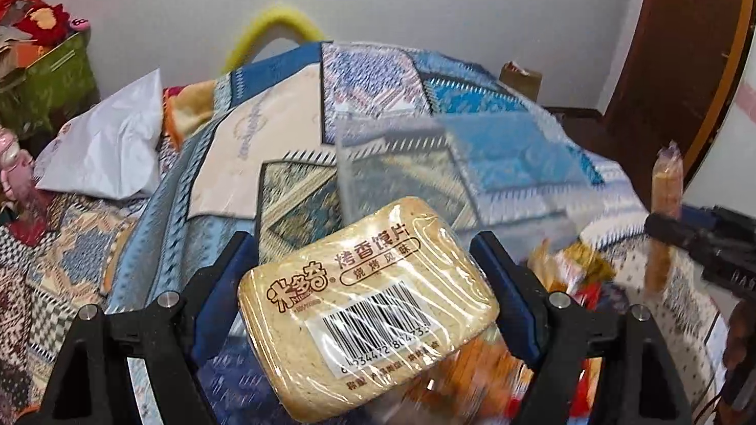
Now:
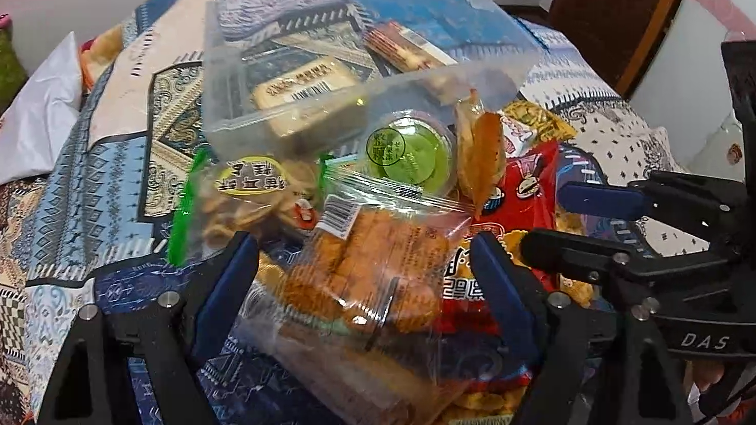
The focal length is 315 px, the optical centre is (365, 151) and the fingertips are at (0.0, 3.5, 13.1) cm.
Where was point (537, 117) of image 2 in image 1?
[588, 260]
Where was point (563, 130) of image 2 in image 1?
[606, 271]
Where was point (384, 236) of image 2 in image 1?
[480, 356]
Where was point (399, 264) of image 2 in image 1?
[488, 374]
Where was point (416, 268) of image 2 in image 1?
[498, 376]
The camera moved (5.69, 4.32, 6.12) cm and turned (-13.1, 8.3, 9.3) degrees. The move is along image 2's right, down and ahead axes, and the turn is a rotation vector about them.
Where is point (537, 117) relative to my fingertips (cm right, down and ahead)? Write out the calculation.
In image 1: (588, 260)
Lens distortion: too large to triangulate
Estimated depth ≈ 23.5 cm
Right of the camera ≈ 14.3 cm
Down from the camera ≈ -2.8 cm
From the fingertips = (right, down, depth) - fingertips = (14.3, -2.8, 23.5) - (0.0, 3.5, 13.1) = (14.3, -6.3, 10.4) cm
Is that point where the fingertips would close? no
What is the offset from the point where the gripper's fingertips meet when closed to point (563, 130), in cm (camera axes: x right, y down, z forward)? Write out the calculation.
In image 1: (606, 271)
Lens distortion: too large to triangulate
Estimated depth ≈ 21.8 cm
Right of the camera ≈ 16.0 cm
Down from the camera ≈ -1.7 cm
From the fingertips = (right, down, depth) - fingertips = (16.0, -1.7, 21.8) - (0.0, 3.5, 13.1) = (16.0, -5.2, 8.7) cm
Is that point where the fingertips would close? no
